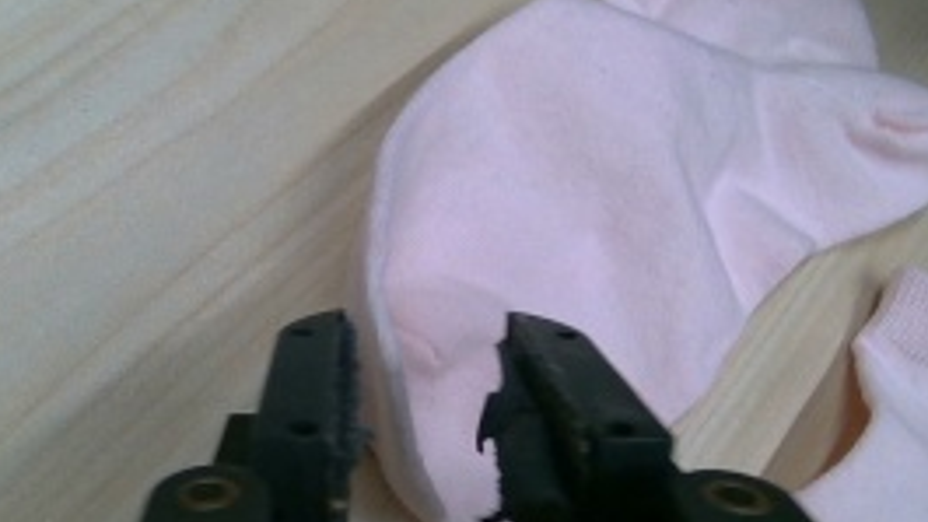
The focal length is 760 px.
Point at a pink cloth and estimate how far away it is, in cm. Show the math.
Location: (663, 138)
Edges: (466, 51), (727, 353)
Apparent span = sqrt((727 - 466)^2 + (353 - 51)^2) = 399 px
Physical span ≈ 7.9 cm
Distance = focal length * physical span / apparent span = 760 * 7.9 / 399 = 15.0 cm
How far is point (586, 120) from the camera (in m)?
0.143
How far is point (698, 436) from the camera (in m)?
0.154
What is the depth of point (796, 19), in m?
0.186
